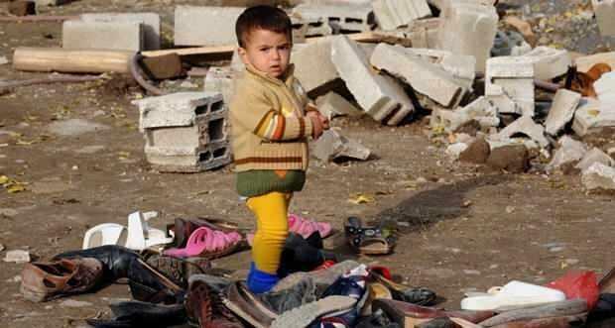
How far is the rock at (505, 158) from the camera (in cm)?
935.2
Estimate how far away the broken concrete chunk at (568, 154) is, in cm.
941.4
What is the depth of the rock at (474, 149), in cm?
960.9
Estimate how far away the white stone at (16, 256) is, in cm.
706.2
